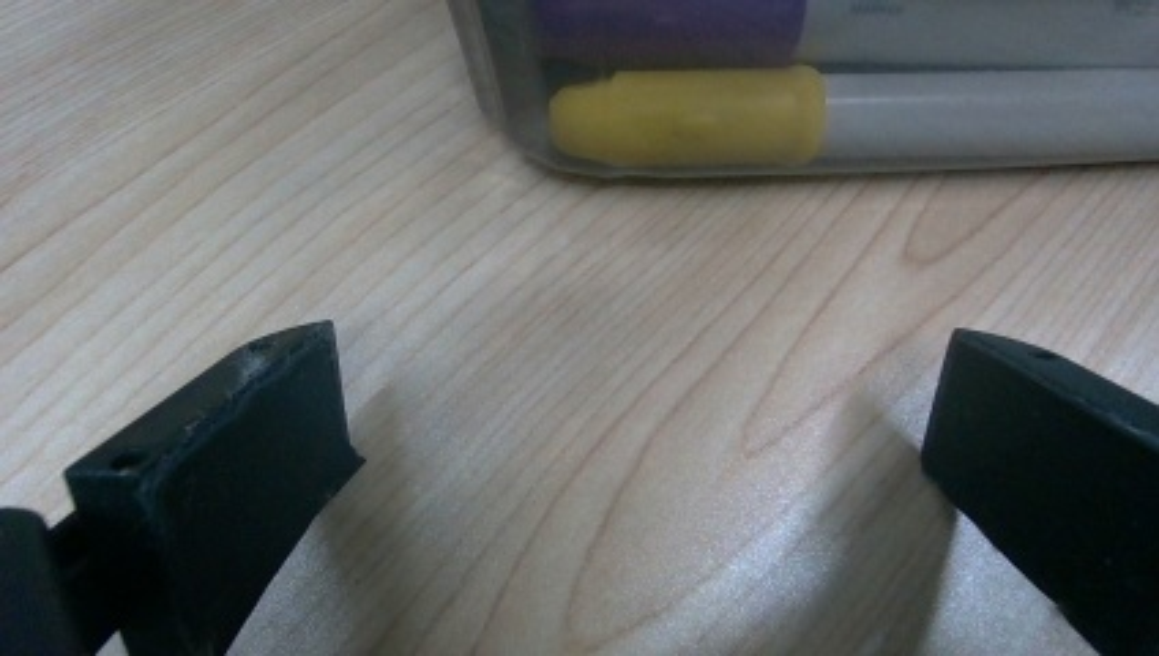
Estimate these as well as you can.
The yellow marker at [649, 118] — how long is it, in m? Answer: 0.05
